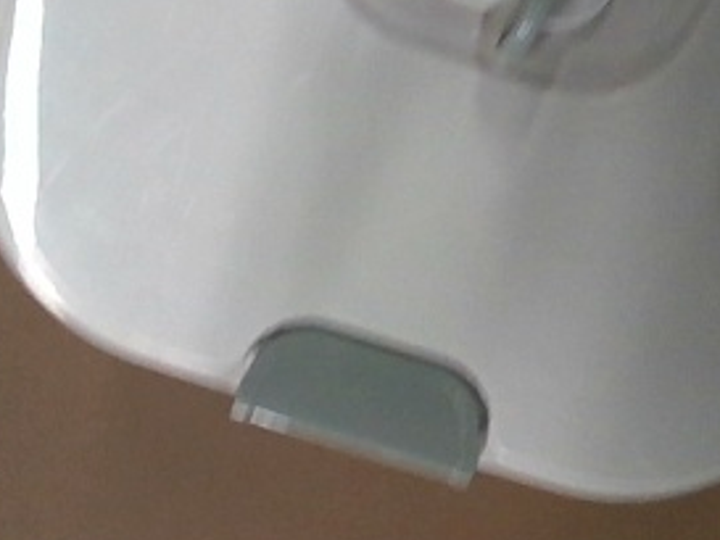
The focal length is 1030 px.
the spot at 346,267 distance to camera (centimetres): 25.1
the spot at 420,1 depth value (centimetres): 24.1
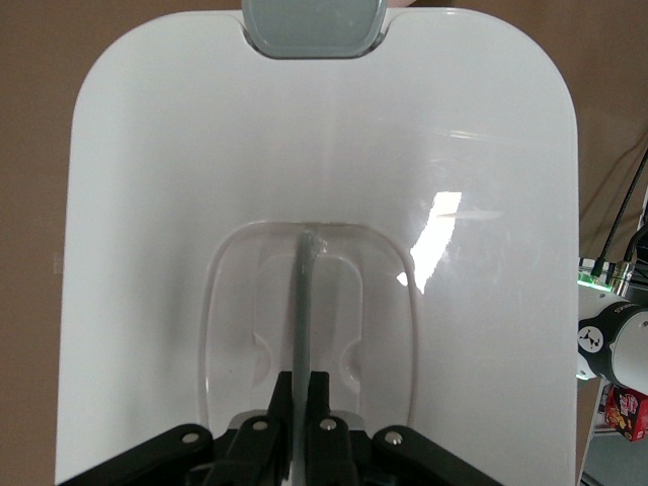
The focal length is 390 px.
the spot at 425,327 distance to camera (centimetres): 19.0
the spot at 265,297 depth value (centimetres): 19.5
